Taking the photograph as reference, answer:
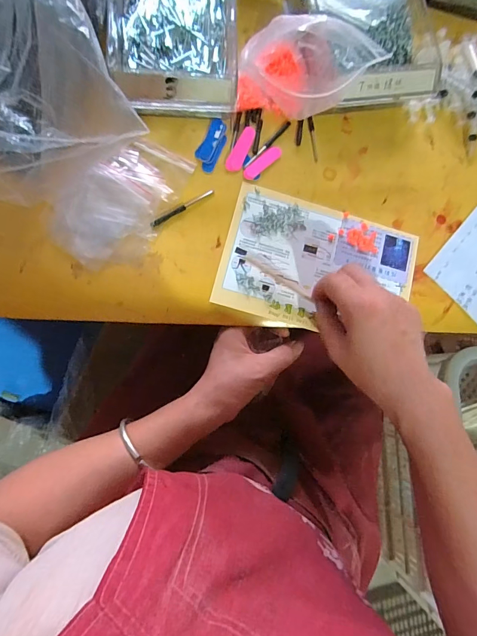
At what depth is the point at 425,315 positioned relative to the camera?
415 mm

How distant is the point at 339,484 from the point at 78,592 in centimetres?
39.5

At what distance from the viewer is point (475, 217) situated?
43.3 centimetres

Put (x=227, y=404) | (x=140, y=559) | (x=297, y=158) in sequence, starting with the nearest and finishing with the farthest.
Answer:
(x=140, y=559) → (x=227, y=404) → (x=297, y=158)

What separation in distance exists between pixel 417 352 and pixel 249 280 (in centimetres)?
17.2

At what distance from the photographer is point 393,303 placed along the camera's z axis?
1.018 feet

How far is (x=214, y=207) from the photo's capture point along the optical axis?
39.6 centimetres

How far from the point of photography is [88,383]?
71.1 cm

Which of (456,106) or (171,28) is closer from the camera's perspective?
(171,28)

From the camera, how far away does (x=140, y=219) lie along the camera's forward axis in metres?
0.379

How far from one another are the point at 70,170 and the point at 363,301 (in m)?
0.302

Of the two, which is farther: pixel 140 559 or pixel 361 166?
pixel 361 166

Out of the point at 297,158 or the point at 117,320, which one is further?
the point at 297,158

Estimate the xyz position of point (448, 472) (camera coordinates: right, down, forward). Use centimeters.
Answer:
(16.0, 11.7, 28.3)

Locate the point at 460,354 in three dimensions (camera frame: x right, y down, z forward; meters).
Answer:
(0.291, 0.048, 0.489)

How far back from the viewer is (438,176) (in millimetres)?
438

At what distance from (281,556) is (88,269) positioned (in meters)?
0.305

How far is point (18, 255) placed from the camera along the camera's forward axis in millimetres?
363

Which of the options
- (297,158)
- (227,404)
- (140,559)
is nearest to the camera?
(140,559)

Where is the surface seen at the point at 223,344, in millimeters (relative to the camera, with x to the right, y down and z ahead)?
(-16, 28, 392)

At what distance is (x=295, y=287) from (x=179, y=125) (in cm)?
21.7

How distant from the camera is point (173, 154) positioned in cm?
39.7

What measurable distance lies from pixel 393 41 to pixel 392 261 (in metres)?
0.240
